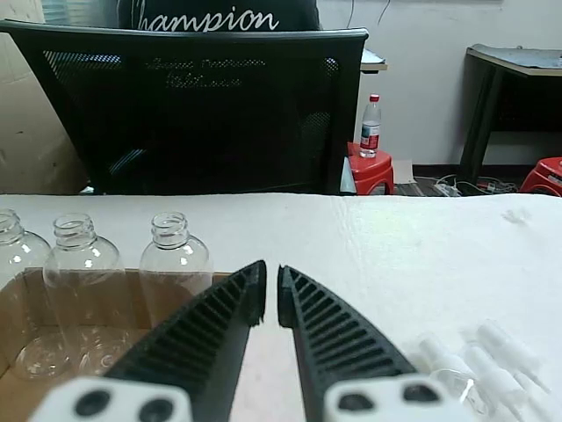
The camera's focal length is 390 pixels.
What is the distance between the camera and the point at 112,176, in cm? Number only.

69.1

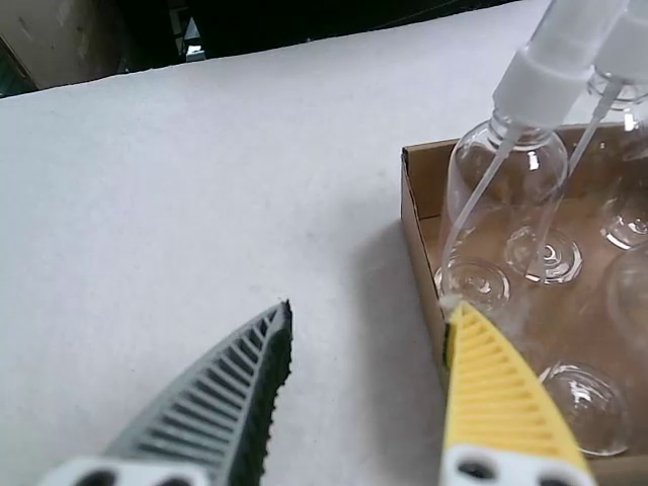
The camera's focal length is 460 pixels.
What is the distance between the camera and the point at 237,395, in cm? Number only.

9.3

